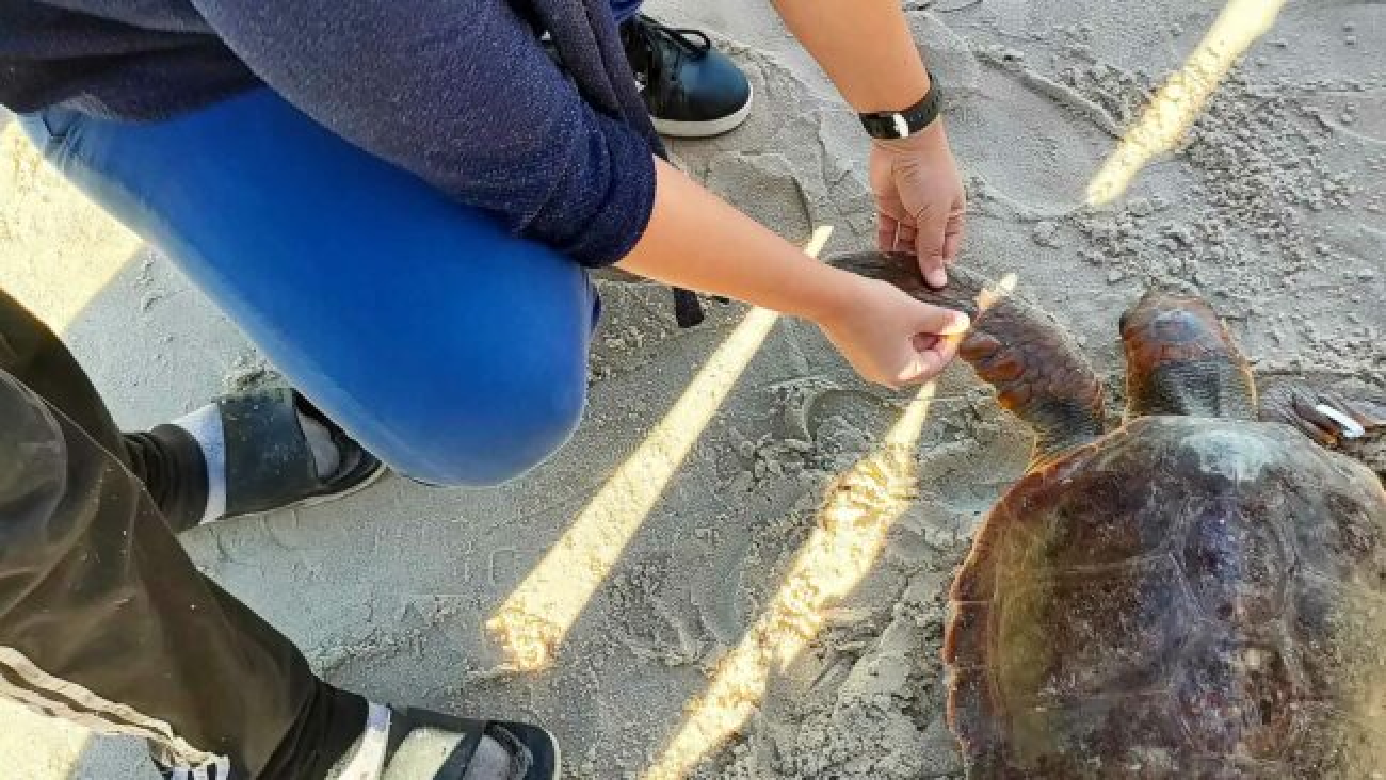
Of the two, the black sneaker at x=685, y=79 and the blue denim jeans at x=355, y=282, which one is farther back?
The black sneaker is the farther one.
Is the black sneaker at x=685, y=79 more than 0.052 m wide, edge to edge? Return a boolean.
true
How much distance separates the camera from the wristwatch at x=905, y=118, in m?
Roughly 1.54 m.
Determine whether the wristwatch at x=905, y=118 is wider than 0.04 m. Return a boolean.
false
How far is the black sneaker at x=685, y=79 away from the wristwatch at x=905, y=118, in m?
Somewhere around 0.38 m.
